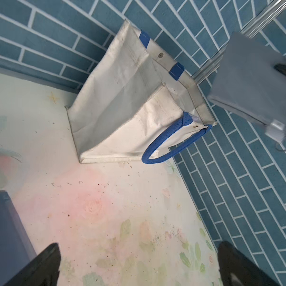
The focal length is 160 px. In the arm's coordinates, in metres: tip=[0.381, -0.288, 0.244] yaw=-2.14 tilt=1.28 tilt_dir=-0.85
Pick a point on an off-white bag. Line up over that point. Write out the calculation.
Off-white bag: at (121, 99)
Going straight down, the gripper lands at: (26, 275)
Gap right in the picture ≈ 0.021 m
Gap up in the picture ≈ 0.252 m
Picture right, in the arm's axes = (cos(yaw), sin(yaw)) = (cos(-2.14), sin(-2.14)) = (-0.539, -0.842)
Picture up, in the arm's axes = (-sin(yaw), cos(yaw)) = (0.842, -0.539)
Move = gap right × picture right + gap up × picture up = 0.021 × (-0.539, -0.842) + 0.252 × (0.842, -0.539) = (0.201, -0.154) m
New position = tip + move = (0.381, -0.288) + (0.201, -0.154) = (0.582, -0.442) m
Distance to move = √(0.201² + (-0.154)²) = 0.253 m
Lined up already (within 0.02 m)? 0.253 ≥ 0.02, so no
